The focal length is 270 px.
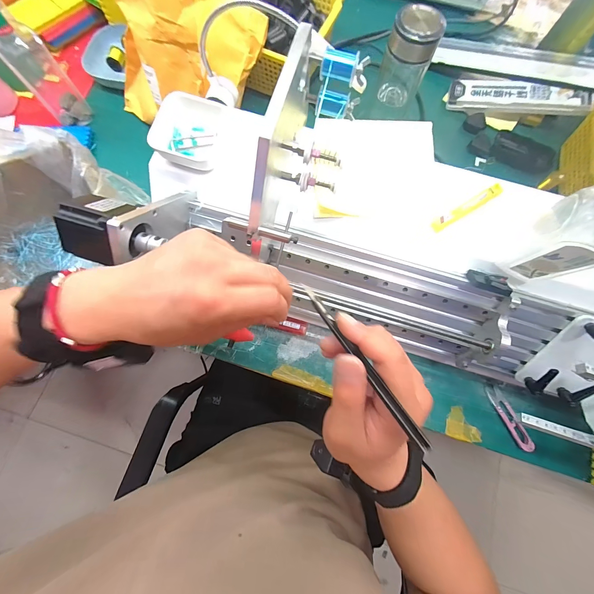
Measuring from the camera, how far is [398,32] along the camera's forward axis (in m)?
0.367

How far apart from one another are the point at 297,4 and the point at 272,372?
2.118ft

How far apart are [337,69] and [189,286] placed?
23.8 centimetres

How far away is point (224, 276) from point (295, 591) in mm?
227

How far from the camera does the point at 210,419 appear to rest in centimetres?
52.9

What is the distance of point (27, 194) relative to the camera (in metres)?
0.379

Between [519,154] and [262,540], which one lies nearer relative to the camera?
[262,540]

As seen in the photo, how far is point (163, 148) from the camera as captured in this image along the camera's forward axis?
333 mm

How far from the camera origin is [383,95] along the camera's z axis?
1.540 ft

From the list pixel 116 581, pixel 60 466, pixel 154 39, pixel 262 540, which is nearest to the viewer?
pixel 116 581

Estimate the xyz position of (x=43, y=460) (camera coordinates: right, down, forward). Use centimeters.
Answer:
(-92.7, 59.7, 100.4)

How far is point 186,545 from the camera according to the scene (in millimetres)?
222

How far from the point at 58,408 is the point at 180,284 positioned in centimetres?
129.5

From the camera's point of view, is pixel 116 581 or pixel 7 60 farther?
pixel 7 60

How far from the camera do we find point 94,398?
42.59 inches

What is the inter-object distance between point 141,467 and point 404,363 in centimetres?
50.4

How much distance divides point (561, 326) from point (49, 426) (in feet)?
4.966

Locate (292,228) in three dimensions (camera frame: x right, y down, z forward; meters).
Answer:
(-0.005, -0.085, 0.343)

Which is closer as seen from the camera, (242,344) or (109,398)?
(242,344)

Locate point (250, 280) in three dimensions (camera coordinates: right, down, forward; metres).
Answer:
(-0.034, -0.012, 0.201)

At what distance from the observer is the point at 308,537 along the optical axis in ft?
0.800

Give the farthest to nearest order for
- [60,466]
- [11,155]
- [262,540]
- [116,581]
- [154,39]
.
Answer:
[60,466]
[154,39]
[11,155]
[262,540]
[116,581]

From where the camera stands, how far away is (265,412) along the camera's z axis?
52.9 cm
